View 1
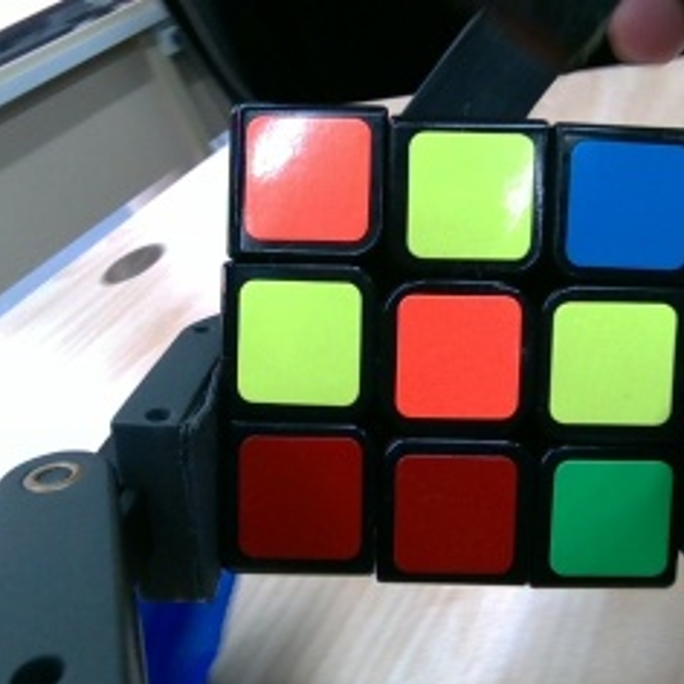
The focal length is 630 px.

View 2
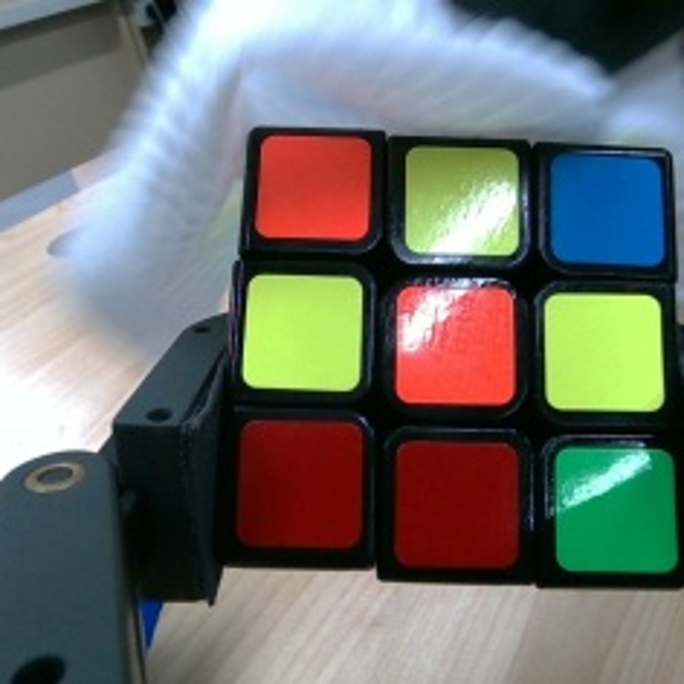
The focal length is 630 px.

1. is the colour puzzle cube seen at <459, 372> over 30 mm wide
Yes.
